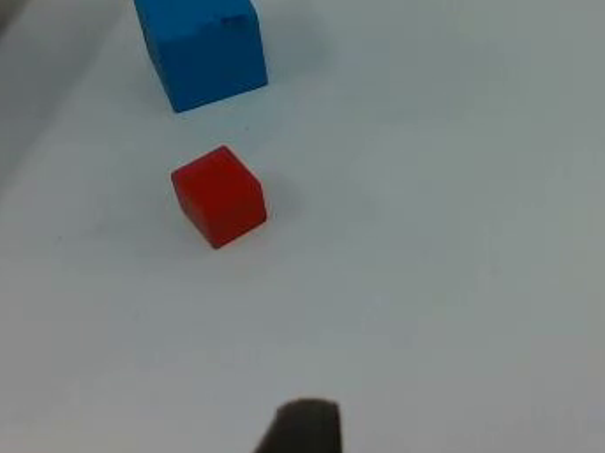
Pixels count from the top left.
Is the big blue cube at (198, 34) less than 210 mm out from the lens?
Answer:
no
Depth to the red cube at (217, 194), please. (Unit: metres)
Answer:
Its depth is about 0.468 m.
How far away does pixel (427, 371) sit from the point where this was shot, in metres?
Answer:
Approximately 0.435 m.
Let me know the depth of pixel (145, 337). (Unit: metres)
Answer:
Maybe 0.458 m.
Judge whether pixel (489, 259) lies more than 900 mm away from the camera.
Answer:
no
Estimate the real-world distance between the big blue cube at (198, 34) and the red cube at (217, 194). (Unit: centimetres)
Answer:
About 8.3 cm, straight-line.
